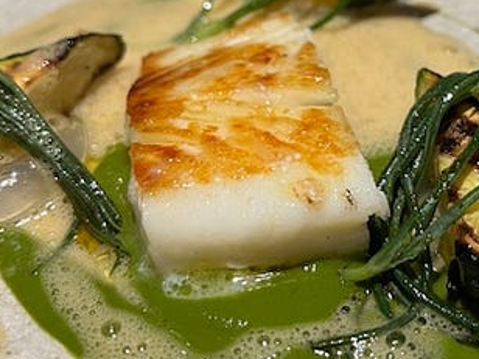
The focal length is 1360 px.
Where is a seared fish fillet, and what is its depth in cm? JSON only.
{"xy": [246, 153], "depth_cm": 32.4}
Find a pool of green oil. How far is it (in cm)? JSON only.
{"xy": [271, 322], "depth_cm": 30.9}
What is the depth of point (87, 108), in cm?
37.4
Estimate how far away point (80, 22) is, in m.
0.411
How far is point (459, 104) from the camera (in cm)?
34.0
